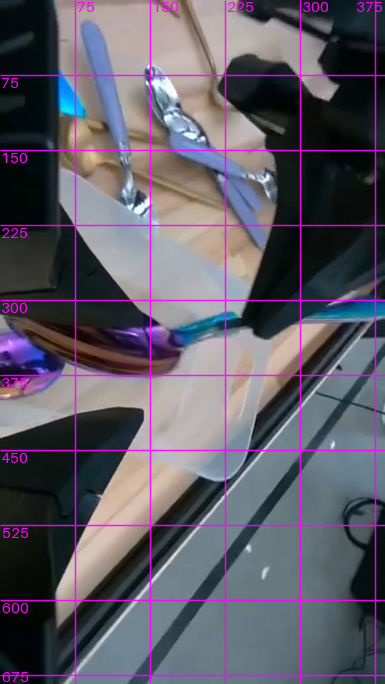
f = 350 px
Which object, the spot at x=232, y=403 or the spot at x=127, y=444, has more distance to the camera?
spot at x=232, y=403
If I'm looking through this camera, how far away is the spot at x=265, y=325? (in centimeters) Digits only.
16.2
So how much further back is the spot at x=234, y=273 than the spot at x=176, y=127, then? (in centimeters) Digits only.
5.1
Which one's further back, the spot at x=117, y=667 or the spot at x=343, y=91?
spot at x=117, y=667
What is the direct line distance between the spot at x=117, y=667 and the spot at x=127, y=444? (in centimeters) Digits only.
148.2
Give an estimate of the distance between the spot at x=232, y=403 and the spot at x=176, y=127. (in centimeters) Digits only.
26.2
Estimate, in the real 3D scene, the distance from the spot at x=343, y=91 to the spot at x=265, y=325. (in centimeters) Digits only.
9.4
